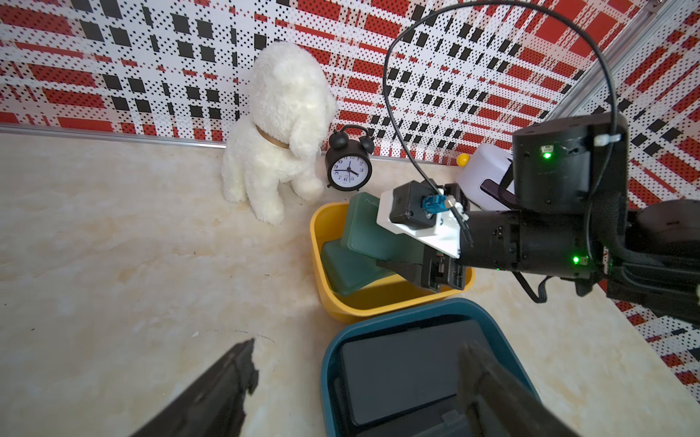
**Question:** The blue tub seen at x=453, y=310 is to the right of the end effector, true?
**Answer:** yep

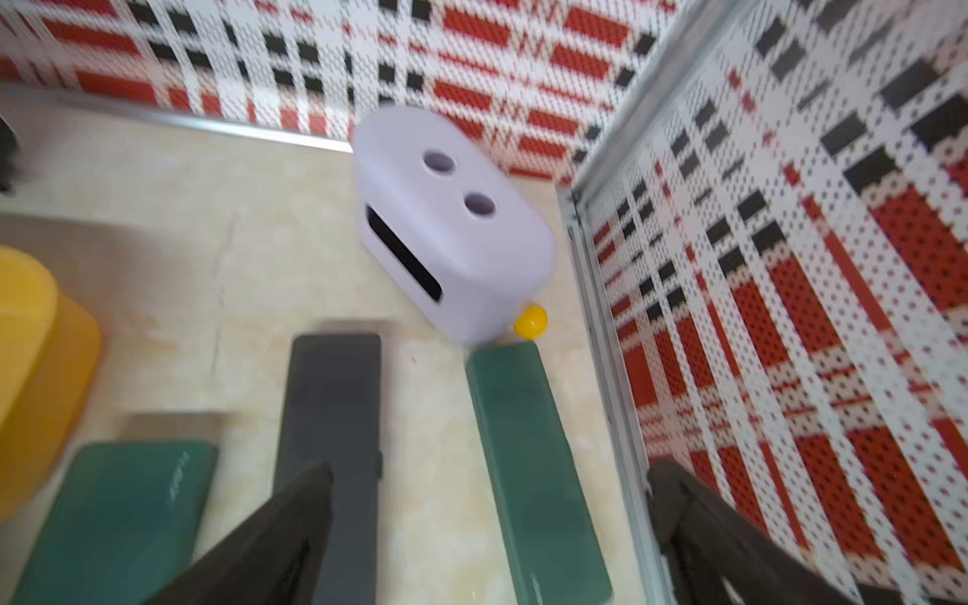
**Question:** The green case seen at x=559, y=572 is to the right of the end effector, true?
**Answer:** yep

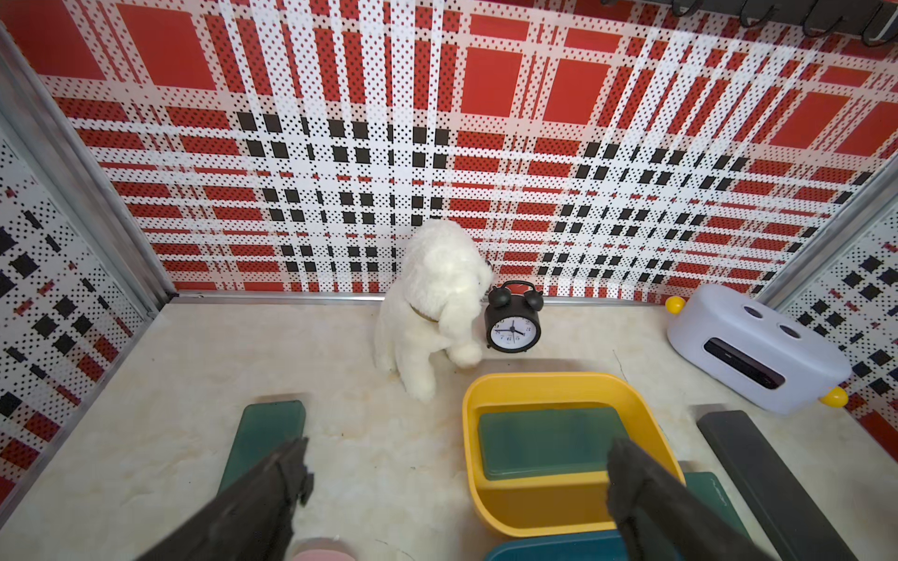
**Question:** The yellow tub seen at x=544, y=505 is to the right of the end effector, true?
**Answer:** yep

